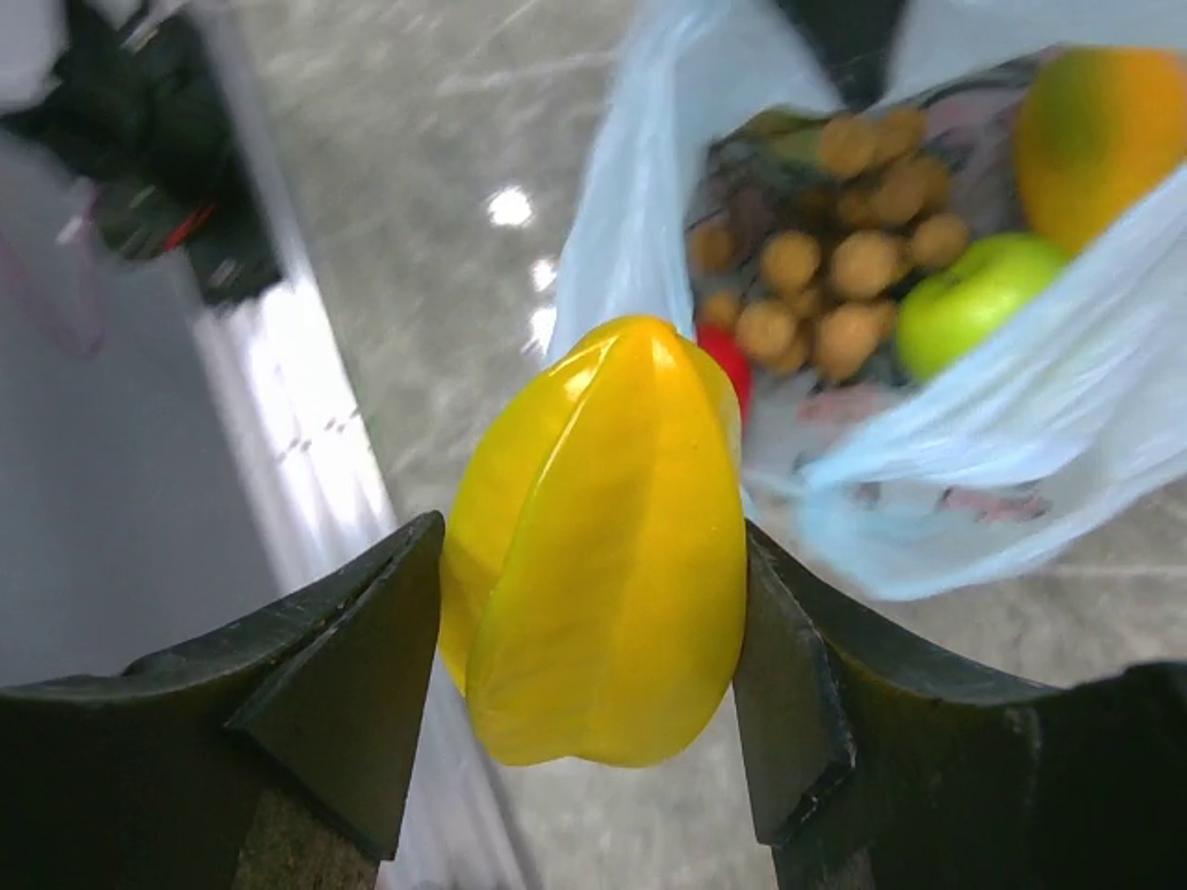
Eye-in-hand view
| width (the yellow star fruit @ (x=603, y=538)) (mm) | 54 |
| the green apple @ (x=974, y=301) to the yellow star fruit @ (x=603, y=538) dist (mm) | 259 |
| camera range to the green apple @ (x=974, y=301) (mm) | 308 |
